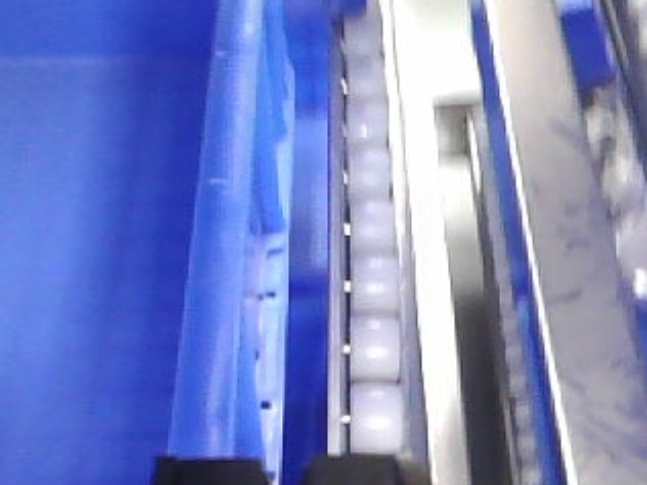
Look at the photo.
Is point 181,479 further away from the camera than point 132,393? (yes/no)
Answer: no
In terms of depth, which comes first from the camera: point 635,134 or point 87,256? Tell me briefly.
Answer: Looking at point 635,134 and point 87,256, the camera sits closer to point 87,256.
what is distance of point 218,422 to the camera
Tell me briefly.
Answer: From the viewpoint of this photo, point 218,422 is 203 millimeters away.
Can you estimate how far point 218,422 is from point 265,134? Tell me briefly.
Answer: The vector from point 265,134 to point 218,422 has a length of 110 millimeters.
